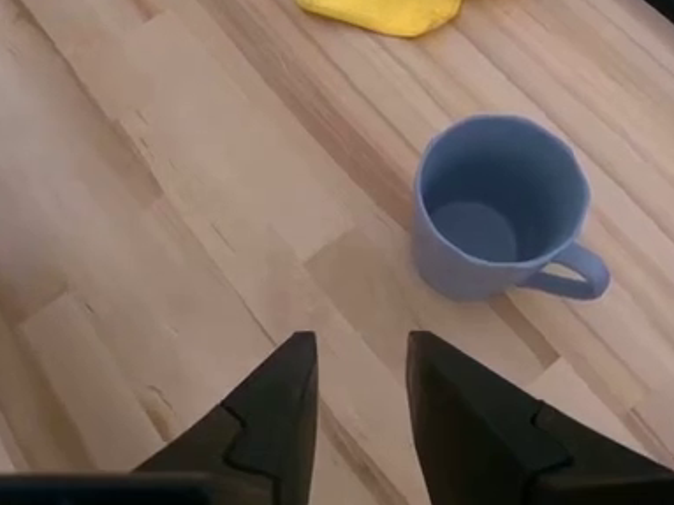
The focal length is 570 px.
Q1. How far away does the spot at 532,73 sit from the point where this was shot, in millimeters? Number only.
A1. 436

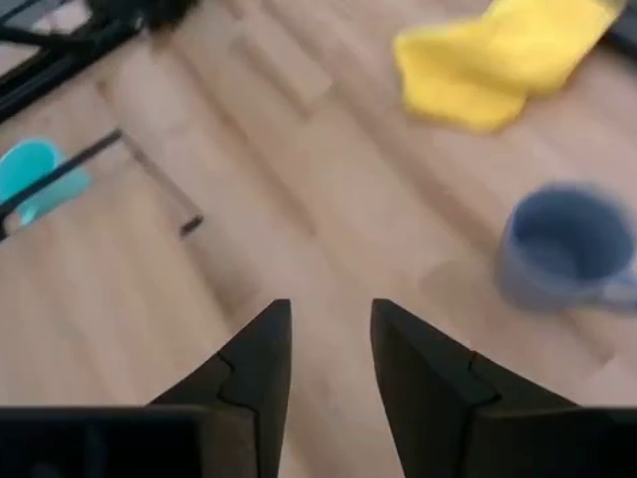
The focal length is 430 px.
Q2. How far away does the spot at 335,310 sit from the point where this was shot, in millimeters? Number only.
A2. 438

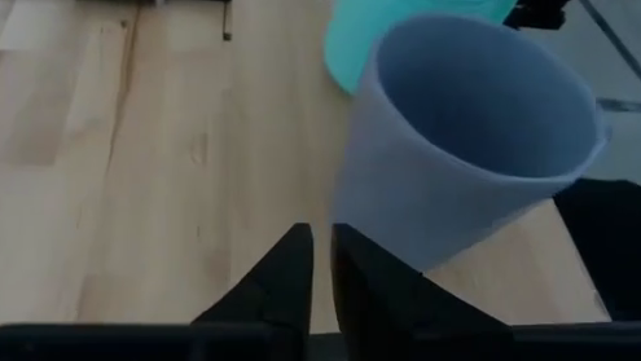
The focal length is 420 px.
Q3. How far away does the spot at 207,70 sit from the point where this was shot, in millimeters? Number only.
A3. 477

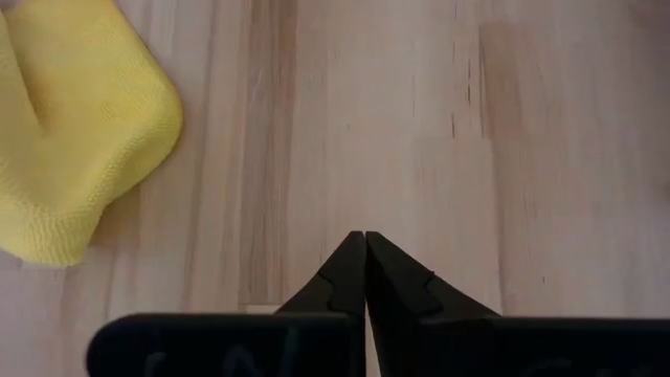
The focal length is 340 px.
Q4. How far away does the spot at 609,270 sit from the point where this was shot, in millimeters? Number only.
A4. 183

